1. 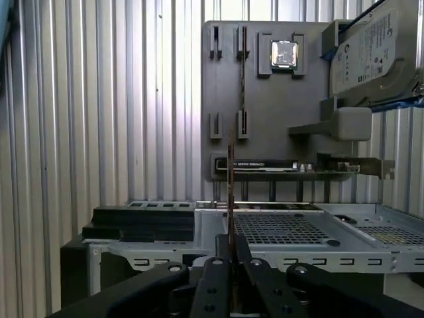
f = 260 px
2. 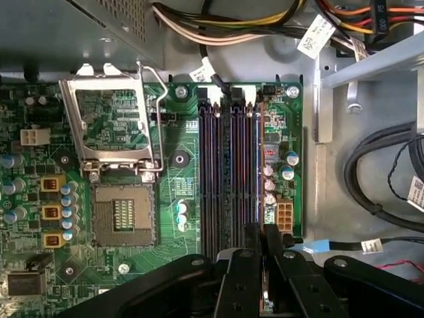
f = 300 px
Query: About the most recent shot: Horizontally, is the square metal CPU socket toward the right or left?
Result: Left
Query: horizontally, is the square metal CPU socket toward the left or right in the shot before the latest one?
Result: Right
